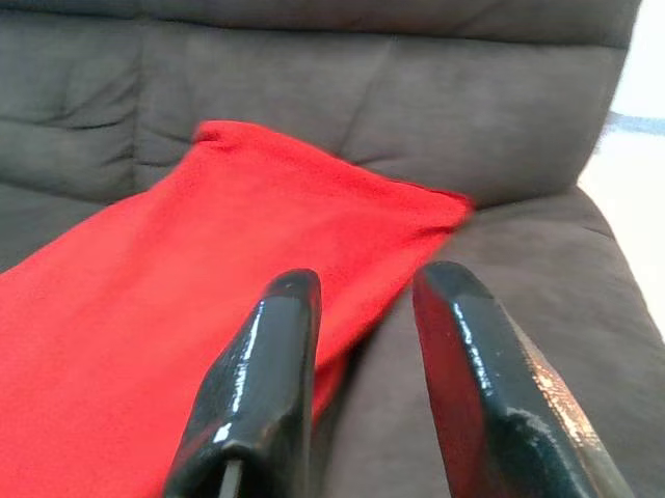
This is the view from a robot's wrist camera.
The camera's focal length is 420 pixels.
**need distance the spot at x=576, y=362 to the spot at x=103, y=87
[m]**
~0.780m

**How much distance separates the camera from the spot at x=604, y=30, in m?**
~0.491m

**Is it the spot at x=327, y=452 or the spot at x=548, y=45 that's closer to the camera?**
the spot at x=327, y=452

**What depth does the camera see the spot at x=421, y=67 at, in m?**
~0.536m

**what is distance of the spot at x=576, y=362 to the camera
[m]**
~0.314m

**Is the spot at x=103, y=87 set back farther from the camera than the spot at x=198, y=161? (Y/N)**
Y

